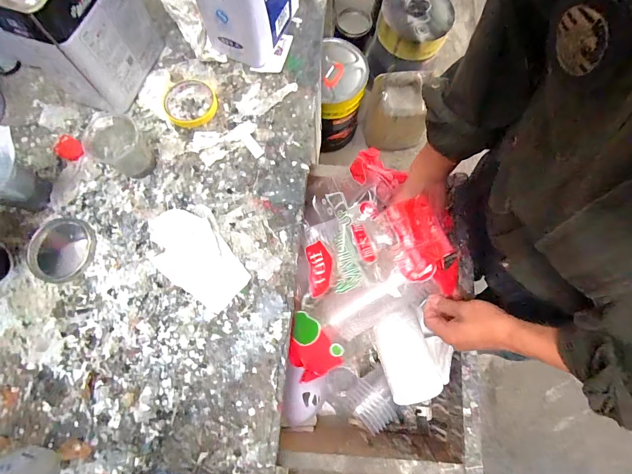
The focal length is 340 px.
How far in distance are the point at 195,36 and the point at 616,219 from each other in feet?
2.017

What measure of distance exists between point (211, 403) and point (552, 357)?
0.415m

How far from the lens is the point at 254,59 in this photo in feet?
1.928

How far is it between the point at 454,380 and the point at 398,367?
9.0 cm

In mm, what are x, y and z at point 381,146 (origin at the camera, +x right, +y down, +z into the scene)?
(256, -358, 1337)

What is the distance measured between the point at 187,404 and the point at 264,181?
0.332 meters

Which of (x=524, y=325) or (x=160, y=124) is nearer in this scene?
(x=524, y=325)

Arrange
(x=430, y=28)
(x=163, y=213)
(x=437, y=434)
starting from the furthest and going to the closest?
(x=430, y=28)
(x=437, y=434)
(x=163, y=213)

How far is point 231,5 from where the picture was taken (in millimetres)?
492

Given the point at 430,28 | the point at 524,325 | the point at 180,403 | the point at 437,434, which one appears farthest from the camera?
the point at 430,28

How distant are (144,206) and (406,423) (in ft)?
2.004

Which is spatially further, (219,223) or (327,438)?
(327,438)

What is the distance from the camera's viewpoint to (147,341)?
1.536 feet

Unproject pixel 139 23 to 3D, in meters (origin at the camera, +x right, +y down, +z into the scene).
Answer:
(-0.286, -0.347, 0.551)

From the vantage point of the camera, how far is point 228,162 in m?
0.538

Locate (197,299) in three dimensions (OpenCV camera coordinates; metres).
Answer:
(-0.168, 0.088, 0.481)

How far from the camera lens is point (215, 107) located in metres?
0.563

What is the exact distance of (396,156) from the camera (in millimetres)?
1417

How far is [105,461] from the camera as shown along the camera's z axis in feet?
1.425

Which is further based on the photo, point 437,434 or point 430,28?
point 430,28

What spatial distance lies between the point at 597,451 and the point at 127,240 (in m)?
1.609

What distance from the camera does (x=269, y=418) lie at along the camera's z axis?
1.492 ft

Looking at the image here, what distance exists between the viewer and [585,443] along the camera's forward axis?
1198 mm
